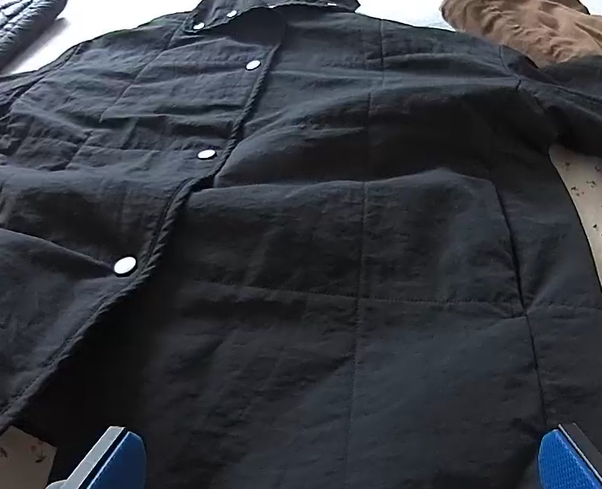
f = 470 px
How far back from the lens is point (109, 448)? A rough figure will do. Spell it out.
Four inches.
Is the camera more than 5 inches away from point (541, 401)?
Yes.
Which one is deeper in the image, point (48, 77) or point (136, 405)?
Point (48, 77).
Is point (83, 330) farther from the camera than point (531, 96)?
No.
